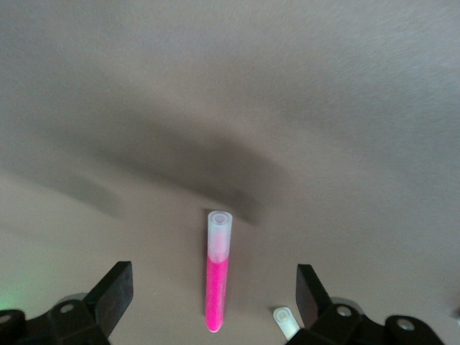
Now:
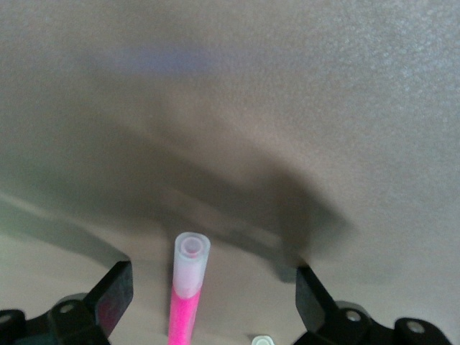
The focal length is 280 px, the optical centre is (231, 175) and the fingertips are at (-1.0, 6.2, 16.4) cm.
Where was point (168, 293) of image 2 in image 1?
[204, 254]
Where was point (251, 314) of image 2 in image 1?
[272, 285]
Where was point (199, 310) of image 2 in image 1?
[228, 279]
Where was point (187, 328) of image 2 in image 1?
[220, 294]
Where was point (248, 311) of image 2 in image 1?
[267, 281]
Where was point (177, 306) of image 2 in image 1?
[211, 269]
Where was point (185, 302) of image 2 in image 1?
[217, 266]
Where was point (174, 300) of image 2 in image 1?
[209, 265]
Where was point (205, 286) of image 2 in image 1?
[232, 252]
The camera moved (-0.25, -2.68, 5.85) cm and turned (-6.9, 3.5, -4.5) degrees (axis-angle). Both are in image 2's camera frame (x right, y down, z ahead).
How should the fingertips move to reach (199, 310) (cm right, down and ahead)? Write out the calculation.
Match in image 1: (228, 279)
Lens distortion: small
Without the rotation = (228, 279) rotated by (6.9, -3.5, 4.5) degrees = (205, 241)
Parallax in y = 241 - 310 = -69 px
Pixels from centre = 241 - 175 = 66 px
Depth = (focal length * move down - pixels from centre * move ahead) / parallax = (280 * (-2.68) - 66 * 5.85) / (-69) = (-750.4 - 386.1) / (-69) = -1136.5 / (-69) = 16.5 cm
Right of the camera = (x - centre x) * depth / focal length = (199 - 231) * 16.5 / 280 = -1.9 cm
Down from the camera = (y - centre y) * depth / focal length = (310 - 175) * 16.5 / 280 = 8.0 cm
From the fingertips = (right, down, depth) - fingertips = (-1.9, 8.0, 16.5) - (-1.0, 6.2, 16.4) = (-0.9, 1.8, 0.1) cm
Is that point where the fingertips would close? maybe
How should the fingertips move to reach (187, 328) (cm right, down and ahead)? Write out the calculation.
Match in image 1: (220, 294)
Lens distortion: small
Without the rotation = (220, 294) rotated by (6.9, -3.5, 4.5) degrees = (196, 255)
Parallax in y = 255 - 328 = -73 px
Pixels from centre = 255 - 175 = 80 px
Depth = (focal length * move down - pixels from centre * move ahead) / parallax = (280 * (-2.68) - 80 * 5.85) / (-73) = (-750.4 - 468) / (-73) = -1218.4 / (-73) = 16.7 cm
Right of the camera = (x - centre x) * depth / focal length = (187 - 231) * 16.7 / 280 = -2.6 cm
Down from the camera = (y - centre y) * depth / focal length = (328 - 175) * 16.7 / 280 = 9.1 cm
From the fingertips = (right, down, depth) - fingertips = (-2.6, 9.1, 16.7) - (-1.0, 6.2, 16.4) = (-1.6, 2.9, 0.3) cm
Is that point where the fingertips would close? no
